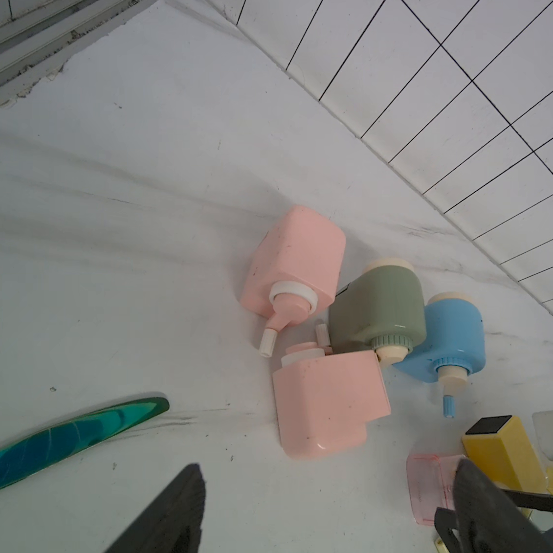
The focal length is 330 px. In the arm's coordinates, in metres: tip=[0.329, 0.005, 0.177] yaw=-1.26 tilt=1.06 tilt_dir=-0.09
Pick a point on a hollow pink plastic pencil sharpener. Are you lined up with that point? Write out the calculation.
Hollow pink plastic pencil sharpener: pixel (327, 399)
Spot straight below the gripper: (176, 469)
Offset right in the image ≈ 0.083 m
Offset up in the image ≈ 0.040 m
Image right, in the arm's axes = (cos(yaw), sin(yaw)) = (cos(-1.26), sin(-1.26)) = (0.306, -0.952)
Image up, in the arm's axes = (-sin(yaw), cos(yaw)) = (0.952, 0.306)
Move = offset right * image right + offset up * image up = 0.083 * (0.306, -0.952) + 0.040 * (0.952, 0.306) = (0.063, -0.067) m
Target = tip + move = (0.329, 0.005) + (0.063, -0.067) = (0.392, -0.062) m
Distance to move = sqrt(0.063^2 + (-0.067)^2) = 0.092 m
Lined up (within 0.02 m)? 0.092 >= 0.02, so no
